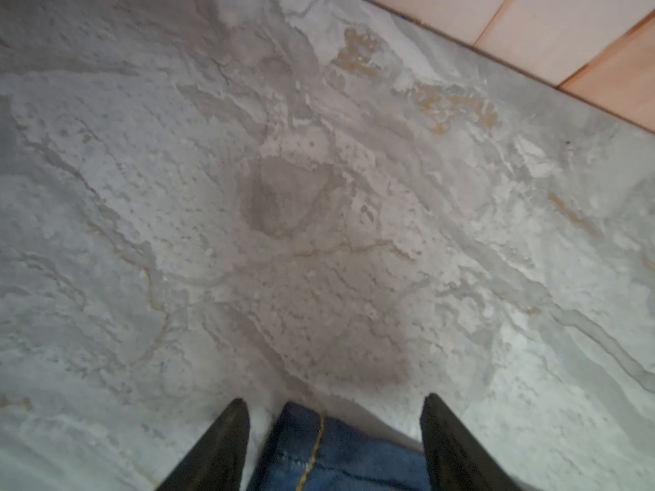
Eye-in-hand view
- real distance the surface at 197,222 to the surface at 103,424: 73 mm
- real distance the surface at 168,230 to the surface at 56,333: 50 mm
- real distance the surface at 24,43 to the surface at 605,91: 250 mm
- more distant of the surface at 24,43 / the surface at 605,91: The surface at 605,91
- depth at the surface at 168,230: 103 mm
